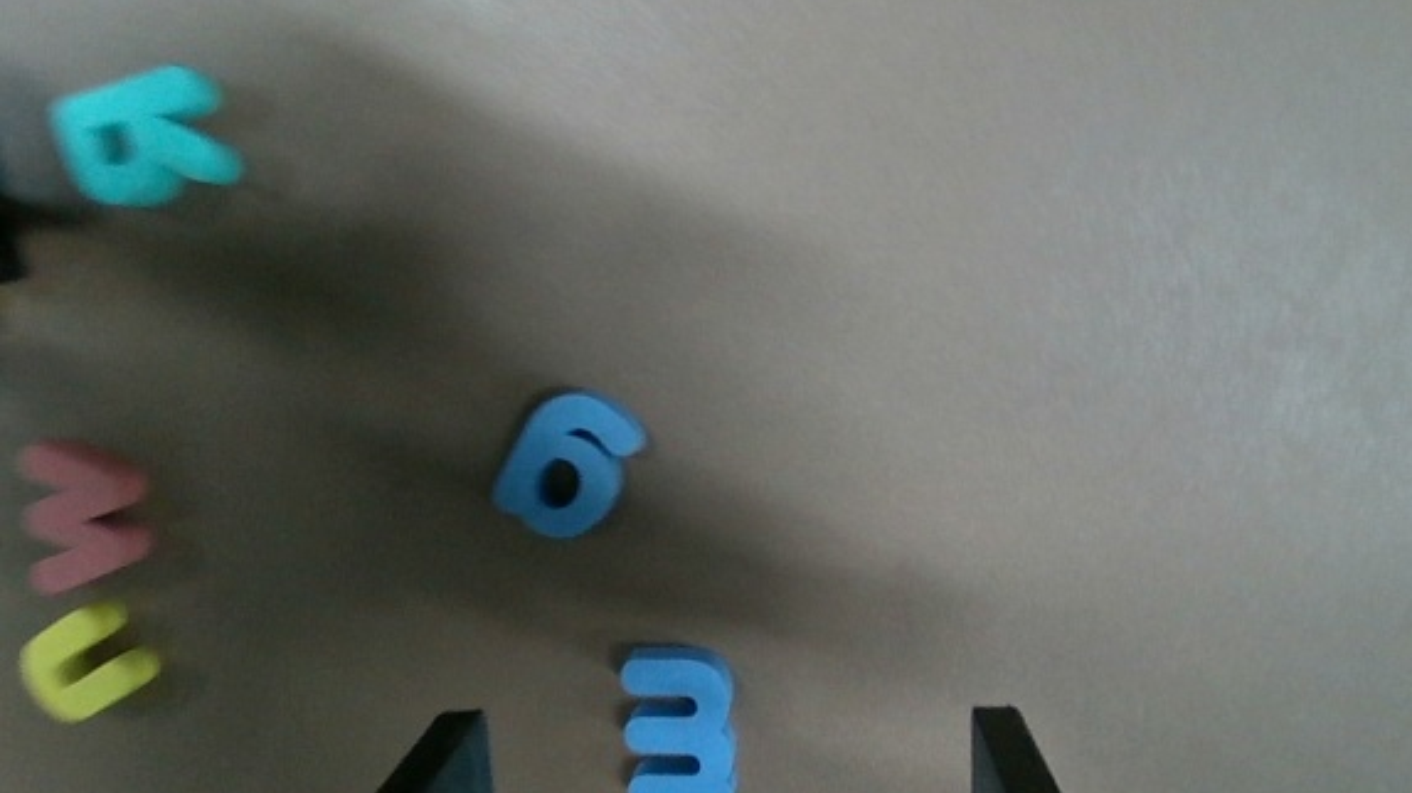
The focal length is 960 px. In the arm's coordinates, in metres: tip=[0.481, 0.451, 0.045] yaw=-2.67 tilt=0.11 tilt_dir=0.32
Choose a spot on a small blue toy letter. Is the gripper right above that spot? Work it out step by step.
Small blue toy letter: pixel (676, 727)
Where the gripper would land: (768, 630)
Offset right in the picture ≈ -0.020 m
Offset up in the picture ≈ -0.021 m
Picture right, in the arm's axes = (cos(yaw), sin(yaw)) = (cos(-2.67), sin(-2.67)) = (-0.891, -0.454)
Picture up, in the arm's axes = (-sin(yaw), cos(yaw)) = (0.454, -0.891)
Move = offset right × picture right + offset up × picture up = -0.020 × (-0.891, -0.454) + (-0.021) × (0.454, -0.891) = (0.008, 0.028) m
Goal = tip + move = (0.481, 0.451) + (0.008, 0.028) = (0.489, 0.479) m
Length of the move = √(0.008² + 0.028²) = 0.029 m
Lined up (within 0.02 m)? 0.029 ≥ 0.02, so no
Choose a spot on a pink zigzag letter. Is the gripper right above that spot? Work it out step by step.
Pink zigzag letter: pixel (94, 481)
Where the gripper would land: (768, 630)
Offset right in the picture ≈ -0.156 m
Offset up in the picture ≈ 0.033 m
Picture right, in the arm's axes = (cos(yaw), sin(yaw)) = (cos(-2.67), sin(-2.67)) = (-0.891, -0.454)
Picture up, in the arm's axes = (-sin(yaw), cos(yaw)) = (0.454, -0.891)
Move = offset right × picture right + offset up × picture up = -0.156 × (-0.891, -0.454) + 0.033 × (0.454, -0.891) = (0.154, 0.041) m
Goal = tip + move = (0.481, 0.451) + (0.154, 0.041) = (0.635, 0.492) m
Length of the move = √(0.154² + 0.041²) = 0.159 m
Lined up (within 0.02 m)? 0.159 ≥ 0.02, so no
